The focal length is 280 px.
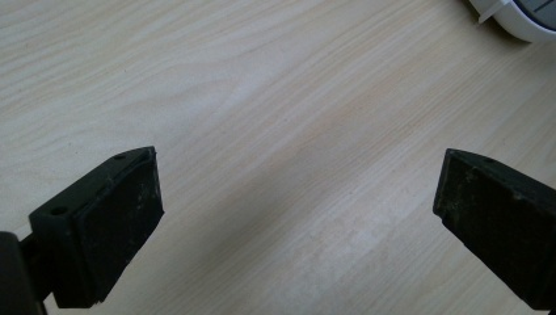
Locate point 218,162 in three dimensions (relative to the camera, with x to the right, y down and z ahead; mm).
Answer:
(-35, 3, 169)

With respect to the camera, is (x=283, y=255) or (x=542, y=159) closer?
(x=283, y=255)

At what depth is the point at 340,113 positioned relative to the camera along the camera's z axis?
19.2 cm

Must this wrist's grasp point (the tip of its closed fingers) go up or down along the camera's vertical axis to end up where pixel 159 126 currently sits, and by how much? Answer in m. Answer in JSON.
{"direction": "up", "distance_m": 0.025}

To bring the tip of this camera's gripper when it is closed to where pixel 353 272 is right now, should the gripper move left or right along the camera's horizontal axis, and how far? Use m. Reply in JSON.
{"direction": "right", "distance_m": 0.035}

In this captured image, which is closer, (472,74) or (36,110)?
(36,110)

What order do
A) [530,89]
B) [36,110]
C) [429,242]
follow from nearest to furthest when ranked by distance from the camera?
[36,110] → [429,242] → [530,89]

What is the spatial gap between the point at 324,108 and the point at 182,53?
98 mm

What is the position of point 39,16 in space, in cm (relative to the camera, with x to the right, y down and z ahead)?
(-14.2, -8.4, 16.9)

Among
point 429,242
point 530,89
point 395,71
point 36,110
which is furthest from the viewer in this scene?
point 530,89

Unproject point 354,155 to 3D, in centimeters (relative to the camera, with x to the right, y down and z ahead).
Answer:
(5.1, -0.1, 18.6)

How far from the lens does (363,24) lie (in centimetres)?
21.3

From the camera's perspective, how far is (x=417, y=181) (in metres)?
0.190

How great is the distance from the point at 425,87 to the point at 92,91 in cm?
22.1

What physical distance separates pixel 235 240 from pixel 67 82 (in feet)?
0.439

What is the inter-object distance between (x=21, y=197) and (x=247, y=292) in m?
0.128

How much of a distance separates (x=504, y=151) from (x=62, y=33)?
12.03 inches

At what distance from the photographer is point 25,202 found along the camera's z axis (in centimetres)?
14.6

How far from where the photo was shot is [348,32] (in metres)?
0.209

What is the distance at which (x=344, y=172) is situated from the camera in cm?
18.3

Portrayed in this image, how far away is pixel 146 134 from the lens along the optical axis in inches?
6.50

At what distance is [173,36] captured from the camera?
18.2cm

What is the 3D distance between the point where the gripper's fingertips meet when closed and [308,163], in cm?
6.8

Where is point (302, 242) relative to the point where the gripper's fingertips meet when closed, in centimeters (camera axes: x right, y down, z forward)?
(0.4, 4.4, 5.5)

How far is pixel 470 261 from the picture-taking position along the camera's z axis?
186mm

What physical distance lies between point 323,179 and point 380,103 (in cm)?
7.0

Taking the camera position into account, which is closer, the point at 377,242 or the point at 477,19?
the point at 377,242
